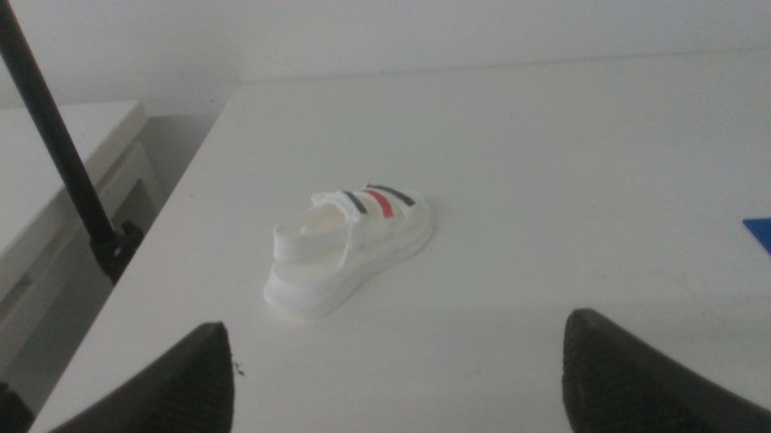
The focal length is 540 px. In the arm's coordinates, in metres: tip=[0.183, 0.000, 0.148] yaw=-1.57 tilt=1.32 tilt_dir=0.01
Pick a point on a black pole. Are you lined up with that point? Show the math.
Black pole: pixel (60, 143)
Spot straight below the gripper: below the image
Error right in the image ≈ -0.264 m
Error up in the image ≈ 0.308 m
Image right, in the arm's axes = (cos(yaw), sin(yaw)) = (cos(-1.57), sin(-1.57)) = (0.001, -1.000)
Image up, in the arm's axes = (-sin(yaw), cos(yaw)) = (1.000, 0.001)
Move = error right × image right + error up × image up = -0.264 × (0.001, -1.000) + 0.308 × (1.000, 0.001) = (0.308, 0.264) m
Goal = tip + move = (0.183, 0.000) + (0.308, 0.264) = (0.491, 0.264) m
Distance to move = √(0.308² + 0.264²) = 0.406 m
Lined up (within 0.02 m)? 0.406 ≥ 0.02, so no
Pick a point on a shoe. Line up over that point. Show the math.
Shoe: pixel (349, 250)
Spot straight below the gripper: below the image
Error right in the image ≈ -0.031 m
Error up in the image ≈ 0.174 m
Image right, in the arm's axes = (cos(yaw), sin(yaw)) = (cos(-1.57), sin(-1.57)) = (0.001, -1.000)
Image up, in the arm's axes = (-sin(yaw), cos(yaw)) = (1.000, 0.001)
Move = error right × image right + error up × image up = -0.031 × (0.001, -1.000) + 0.174 × (1.000, 0.001) = (0.174, 0.031) m
Goal = tip + move = (0.183, 0.000) + (0.174, 0.031) = (0.357, 0.031) m
Distance to move = √(0.174² + 0.031²) = 0.177 m
Lined up to begin with (within 0.02 m)? 0.177 ≥ 0.02, so no
